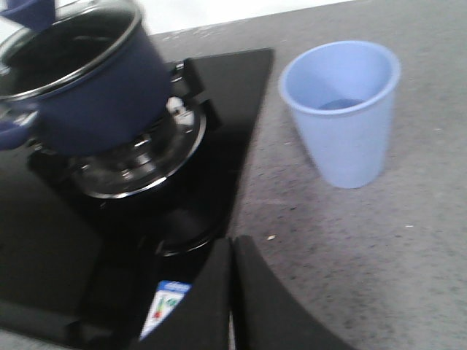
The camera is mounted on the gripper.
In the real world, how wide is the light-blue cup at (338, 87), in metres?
0.08 metres.

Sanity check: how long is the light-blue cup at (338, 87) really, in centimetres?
11 centimetres.

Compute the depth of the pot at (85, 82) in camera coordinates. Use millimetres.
278 millimetres.

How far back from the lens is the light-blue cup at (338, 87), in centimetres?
31 centimetres.

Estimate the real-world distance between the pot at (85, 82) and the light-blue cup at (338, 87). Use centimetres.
21 centimetres.

